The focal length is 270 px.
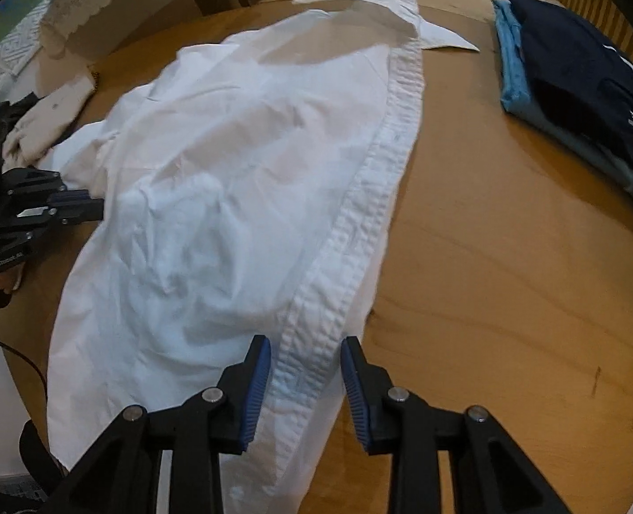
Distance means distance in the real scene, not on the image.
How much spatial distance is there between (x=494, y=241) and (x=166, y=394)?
20.1 cm

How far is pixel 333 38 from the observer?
0.621 ft

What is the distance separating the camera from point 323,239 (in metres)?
0.13

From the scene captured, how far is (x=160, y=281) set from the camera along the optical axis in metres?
0.14

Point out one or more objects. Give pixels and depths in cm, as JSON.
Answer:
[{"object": "stitched button placket", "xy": [374, 198], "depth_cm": 13.2}, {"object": "wooden tabletop", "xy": [503, 252], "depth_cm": 12.2}]

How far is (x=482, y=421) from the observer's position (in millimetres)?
60

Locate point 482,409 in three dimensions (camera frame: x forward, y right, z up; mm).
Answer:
(65, 54, -48)

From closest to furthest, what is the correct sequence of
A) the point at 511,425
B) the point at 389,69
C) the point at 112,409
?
the point at 511,425
the point at 112,409
the point at 389,69

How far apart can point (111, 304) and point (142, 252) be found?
0.05 m

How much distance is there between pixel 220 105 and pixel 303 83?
63 mm

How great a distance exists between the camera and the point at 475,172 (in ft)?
0.45

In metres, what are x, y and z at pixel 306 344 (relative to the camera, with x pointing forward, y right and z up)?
(0.114, -0.004, -0.038)

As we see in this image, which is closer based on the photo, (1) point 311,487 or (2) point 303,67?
(1) point 311,487

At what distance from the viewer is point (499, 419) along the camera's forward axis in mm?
97

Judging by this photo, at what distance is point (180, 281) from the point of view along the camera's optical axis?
0.453ft

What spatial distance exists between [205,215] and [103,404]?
0.15 m

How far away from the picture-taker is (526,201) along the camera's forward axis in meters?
0.13

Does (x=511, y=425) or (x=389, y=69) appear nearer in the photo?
(x=511, y=425)
